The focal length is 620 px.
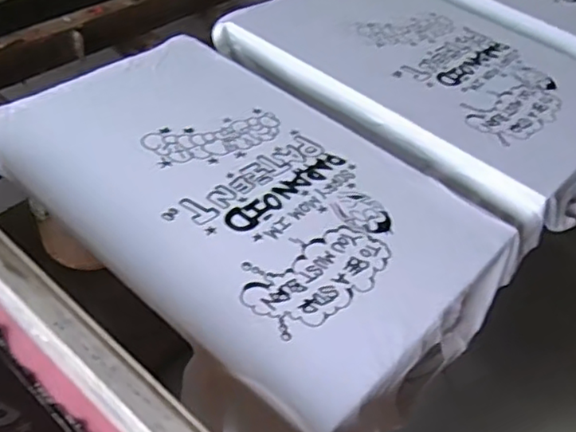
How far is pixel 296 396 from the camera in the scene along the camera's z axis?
22.93 inches

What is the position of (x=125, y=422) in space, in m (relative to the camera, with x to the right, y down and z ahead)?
(-0.137, 0.175, 0.513)

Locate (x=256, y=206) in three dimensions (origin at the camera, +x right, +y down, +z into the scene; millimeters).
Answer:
(-39, -12, 756)

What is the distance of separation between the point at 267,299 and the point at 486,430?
123.3cm

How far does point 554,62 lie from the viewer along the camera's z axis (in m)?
1.113

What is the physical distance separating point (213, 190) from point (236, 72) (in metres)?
0.268

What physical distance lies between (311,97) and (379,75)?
0.115 m

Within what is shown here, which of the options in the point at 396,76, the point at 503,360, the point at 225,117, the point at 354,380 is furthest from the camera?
the point at 503,360

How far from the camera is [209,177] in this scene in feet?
2.573

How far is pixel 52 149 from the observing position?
2.517 ft

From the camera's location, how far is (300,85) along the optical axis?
1.035 metres

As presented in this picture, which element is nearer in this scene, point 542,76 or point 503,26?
point 542,76

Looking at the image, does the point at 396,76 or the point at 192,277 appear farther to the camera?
the point at 396,76

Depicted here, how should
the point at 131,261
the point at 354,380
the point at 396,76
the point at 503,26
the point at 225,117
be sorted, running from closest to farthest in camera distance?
the point at 354,380
the point at 131,261
the point at 225,117
the point at 396,76
the point at 503,26

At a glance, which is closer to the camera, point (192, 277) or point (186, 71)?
point (192, 277)

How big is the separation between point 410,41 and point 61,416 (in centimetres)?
86.0

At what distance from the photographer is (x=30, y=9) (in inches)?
38.36

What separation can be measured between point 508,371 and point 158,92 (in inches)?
48.65

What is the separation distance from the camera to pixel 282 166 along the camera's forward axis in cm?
81.7

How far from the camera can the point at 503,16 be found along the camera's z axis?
122.0 centimetres

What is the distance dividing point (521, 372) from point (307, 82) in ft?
3.483

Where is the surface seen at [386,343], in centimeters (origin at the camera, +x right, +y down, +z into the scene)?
(10.0, 13.0, 63.7)

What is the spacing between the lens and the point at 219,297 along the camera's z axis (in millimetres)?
653
